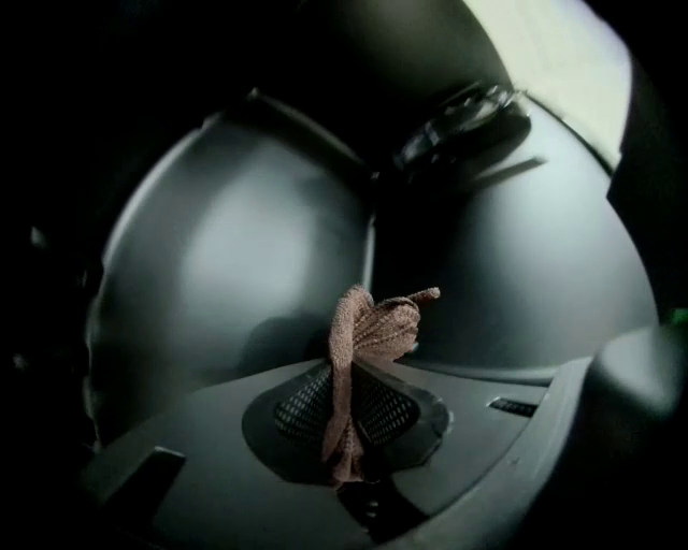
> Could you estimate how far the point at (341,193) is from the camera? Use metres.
That's 0.242 metres.
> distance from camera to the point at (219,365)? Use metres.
It's about 0.113 metres away.
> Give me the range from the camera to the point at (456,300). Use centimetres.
The point at (456,300) sits about 14.5 centimetres away.
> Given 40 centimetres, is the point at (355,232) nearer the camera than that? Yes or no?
yes
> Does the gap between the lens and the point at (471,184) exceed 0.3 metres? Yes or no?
no
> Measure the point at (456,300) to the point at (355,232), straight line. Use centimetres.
Somewhere around 16.6 centimetres.
